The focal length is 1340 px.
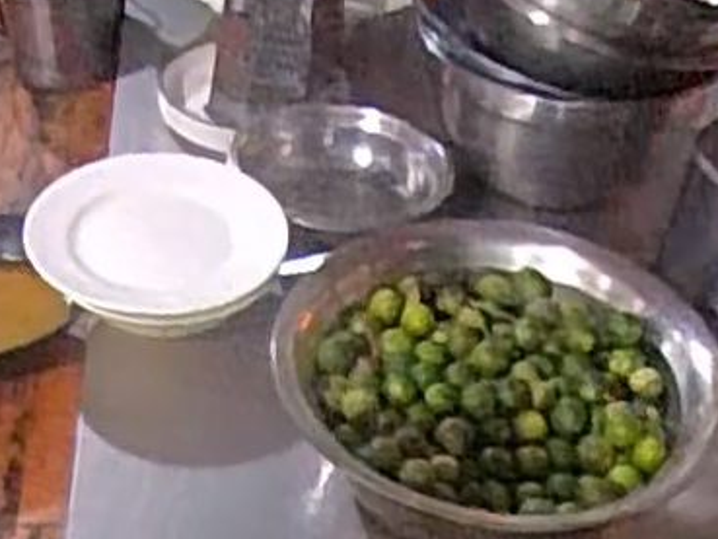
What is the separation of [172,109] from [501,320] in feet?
1.396

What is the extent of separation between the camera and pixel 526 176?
108.2cm

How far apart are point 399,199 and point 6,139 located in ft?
1.397

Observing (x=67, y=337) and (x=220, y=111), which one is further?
(x=220, y=111)

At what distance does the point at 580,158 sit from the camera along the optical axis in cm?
105.0

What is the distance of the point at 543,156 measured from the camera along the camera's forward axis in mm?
1063

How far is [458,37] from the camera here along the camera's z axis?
106.0 cm

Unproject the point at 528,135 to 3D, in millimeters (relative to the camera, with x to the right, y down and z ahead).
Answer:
(134, -106, 1061)

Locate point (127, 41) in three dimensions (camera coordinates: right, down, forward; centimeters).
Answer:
(-24.6, -24.2, 140.5)

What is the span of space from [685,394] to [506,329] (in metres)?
0.126

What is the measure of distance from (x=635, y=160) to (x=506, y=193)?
118 millimetres

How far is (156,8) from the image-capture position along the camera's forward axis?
1.365 m

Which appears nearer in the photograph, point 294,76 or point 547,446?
point 547,446

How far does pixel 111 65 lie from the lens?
4.453 ft

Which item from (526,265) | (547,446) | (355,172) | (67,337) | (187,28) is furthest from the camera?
(187,28)

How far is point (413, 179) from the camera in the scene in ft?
3.709

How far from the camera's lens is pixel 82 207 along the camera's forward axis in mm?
1006

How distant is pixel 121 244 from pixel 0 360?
0.140 meters

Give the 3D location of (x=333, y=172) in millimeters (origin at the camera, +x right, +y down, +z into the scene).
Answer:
(-22, -84, 1153)

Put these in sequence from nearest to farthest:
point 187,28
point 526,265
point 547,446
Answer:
point 547,446 → point 526,265 → point 187,28

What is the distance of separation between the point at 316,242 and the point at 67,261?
18.0 cm

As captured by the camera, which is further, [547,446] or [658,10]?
[658,10]

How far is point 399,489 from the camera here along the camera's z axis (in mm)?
758
